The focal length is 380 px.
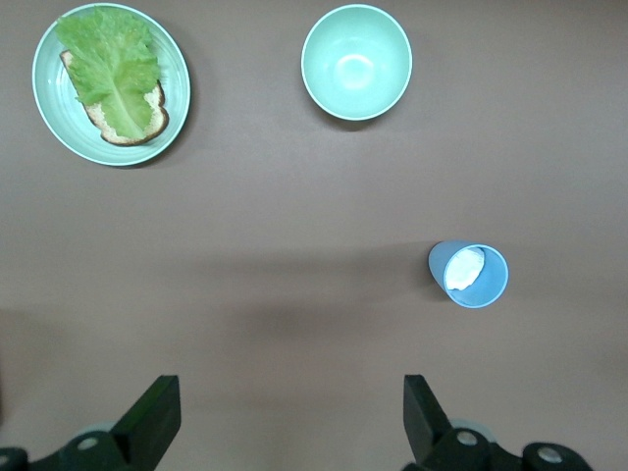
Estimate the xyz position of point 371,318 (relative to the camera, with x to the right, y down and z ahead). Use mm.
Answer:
(80, 116, 564)

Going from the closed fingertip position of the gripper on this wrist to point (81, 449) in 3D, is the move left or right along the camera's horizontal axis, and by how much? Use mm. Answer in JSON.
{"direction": "left", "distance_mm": 52}

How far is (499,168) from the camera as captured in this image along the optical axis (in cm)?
53.1

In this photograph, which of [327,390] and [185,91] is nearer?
[185,91]

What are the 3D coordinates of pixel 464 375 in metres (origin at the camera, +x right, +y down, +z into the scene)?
(0.227, 0.209, 0.582)

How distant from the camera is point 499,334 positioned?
57.3cm

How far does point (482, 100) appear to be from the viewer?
515 mm

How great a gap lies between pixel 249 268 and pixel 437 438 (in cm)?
45.6

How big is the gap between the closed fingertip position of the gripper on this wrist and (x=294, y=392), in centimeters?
45.2

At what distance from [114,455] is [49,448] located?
0.670m

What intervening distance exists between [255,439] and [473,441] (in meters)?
0.573

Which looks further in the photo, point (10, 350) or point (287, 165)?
point (10, 350)

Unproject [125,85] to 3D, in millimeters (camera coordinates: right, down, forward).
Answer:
(-241, -194, 474)

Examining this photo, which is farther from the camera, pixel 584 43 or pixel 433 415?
pixel 584 43

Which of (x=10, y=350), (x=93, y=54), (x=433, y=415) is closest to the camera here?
(x=433, y=415)

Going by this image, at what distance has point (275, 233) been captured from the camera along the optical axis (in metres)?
0.539

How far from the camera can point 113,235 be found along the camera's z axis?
0.535m

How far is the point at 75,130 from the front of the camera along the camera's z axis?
0.499m

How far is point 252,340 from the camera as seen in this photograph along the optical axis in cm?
56.6

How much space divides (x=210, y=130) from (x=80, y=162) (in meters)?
0.184

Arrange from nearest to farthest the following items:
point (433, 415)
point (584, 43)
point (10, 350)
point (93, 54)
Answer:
point (433, 415) < point (93, 54) < point (584, 43) < point (10, 350)

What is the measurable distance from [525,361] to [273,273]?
410mm

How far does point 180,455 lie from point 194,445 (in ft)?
0.098

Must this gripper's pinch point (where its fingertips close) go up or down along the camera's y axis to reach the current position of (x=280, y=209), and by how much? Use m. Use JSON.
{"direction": "up", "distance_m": 0.105}

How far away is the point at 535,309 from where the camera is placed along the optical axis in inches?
22.33

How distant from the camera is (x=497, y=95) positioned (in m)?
0.514

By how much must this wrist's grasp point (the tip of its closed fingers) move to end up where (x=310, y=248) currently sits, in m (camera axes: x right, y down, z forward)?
(0.001, -0.049, 0.380)
